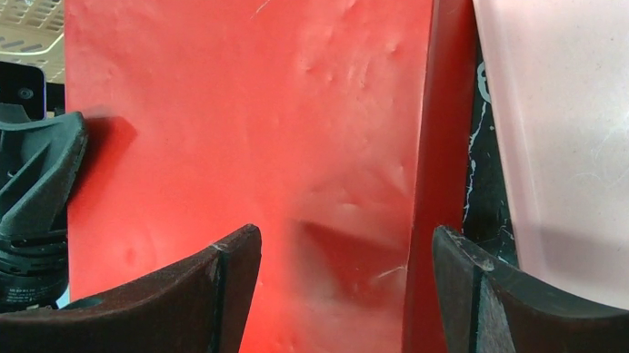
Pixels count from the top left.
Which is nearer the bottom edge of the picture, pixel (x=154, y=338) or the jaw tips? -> Pixel (x=154, y=338).
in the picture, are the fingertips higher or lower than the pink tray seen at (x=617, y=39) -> Lower.
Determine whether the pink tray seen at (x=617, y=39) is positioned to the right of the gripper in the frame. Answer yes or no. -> Yes.
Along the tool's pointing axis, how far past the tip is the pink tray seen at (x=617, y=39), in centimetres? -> Roughly 7.5cm.
